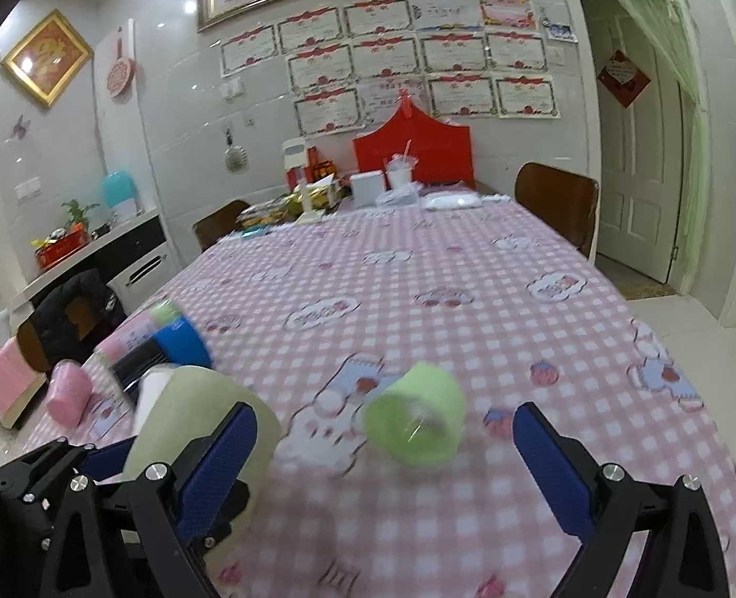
(1) In terms of depth, which comes first from the camera: the surface at x=393, y=491 or the surface at x=215, y=173?
Solution: surface at x=393, y=491
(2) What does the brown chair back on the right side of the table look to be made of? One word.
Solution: wood
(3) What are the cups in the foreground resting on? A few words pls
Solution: a checkered tablecloth
(4) Depth check: which is nearer the camera, the bright green plastic cup at x=416, y=419 or the surface at x=129, y=208?
Solution: bright green plastic cup at x=416, y=419
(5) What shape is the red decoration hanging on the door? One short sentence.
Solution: It is diamond-shaped.
(6) What's the depth to the surface at x=636, y=241 (mm)? Roughly is fine. Just the number.
Solution: 1617
